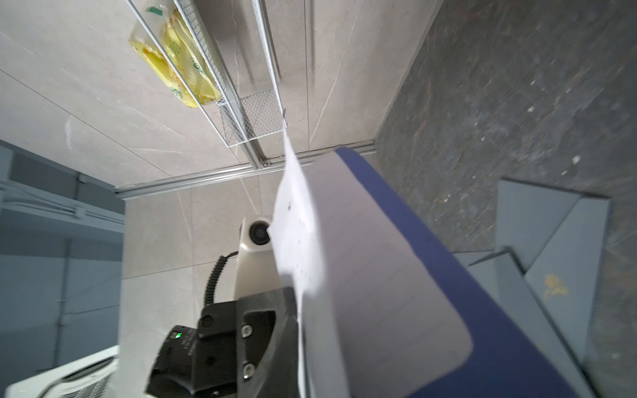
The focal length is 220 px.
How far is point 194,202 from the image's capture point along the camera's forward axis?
796 mm

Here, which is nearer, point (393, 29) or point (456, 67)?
point (456, 67)

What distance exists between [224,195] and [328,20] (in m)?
0.597

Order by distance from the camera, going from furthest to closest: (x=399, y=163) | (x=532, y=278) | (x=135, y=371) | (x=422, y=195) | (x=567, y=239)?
(x=135, y=371) → (x=399, y=163) → (x=422, y=195) → (x=532, y=278) → (x=567, y=239)

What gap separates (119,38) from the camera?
1.161 ft

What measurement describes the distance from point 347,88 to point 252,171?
16.66 inches

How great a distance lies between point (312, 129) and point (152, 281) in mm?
690

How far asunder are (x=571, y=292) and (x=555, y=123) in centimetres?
17.2

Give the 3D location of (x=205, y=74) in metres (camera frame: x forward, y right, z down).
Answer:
(0.325, -0.147, -0.170)

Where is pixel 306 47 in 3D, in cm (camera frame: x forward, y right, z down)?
(43.0, -0.2, -27.4)

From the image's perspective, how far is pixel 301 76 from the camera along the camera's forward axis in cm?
49.3

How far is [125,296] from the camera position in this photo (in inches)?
28.45

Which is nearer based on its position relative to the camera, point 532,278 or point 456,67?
point 532,278

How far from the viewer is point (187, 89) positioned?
1.023 ft

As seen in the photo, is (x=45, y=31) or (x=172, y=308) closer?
(x=45, y=31)

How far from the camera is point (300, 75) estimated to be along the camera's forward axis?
49.0cm

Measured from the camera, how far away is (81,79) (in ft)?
1.320

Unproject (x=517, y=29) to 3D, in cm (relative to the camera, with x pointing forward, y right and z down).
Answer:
(25.7, 24.3, -18.4)

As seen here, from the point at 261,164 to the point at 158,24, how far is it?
52.5cm

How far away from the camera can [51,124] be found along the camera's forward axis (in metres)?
0.484

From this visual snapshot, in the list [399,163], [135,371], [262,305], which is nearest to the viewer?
[262,305]

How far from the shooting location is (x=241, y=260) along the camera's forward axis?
0.196 meters

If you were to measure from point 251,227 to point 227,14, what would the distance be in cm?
34.6
